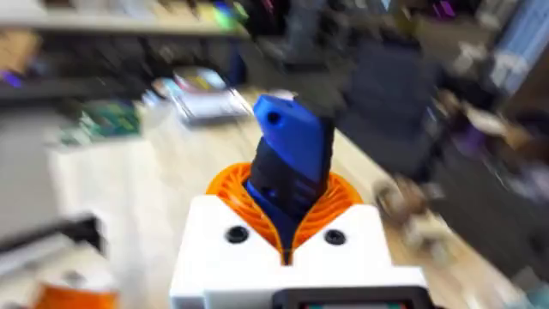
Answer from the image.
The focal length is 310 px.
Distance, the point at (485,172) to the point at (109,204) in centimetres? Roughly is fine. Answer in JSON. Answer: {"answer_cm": 265}
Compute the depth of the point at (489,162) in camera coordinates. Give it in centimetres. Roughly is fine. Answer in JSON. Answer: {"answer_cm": 254}
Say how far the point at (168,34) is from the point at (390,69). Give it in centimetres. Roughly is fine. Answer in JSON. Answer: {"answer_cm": 106}
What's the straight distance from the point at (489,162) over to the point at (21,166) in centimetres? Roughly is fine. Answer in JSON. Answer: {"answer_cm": 293}
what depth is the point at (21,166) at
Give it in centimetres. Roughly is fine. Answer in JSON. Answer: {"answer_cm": 58}
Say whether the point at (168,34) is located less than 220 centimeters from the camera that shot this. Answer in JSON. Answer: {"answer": true}
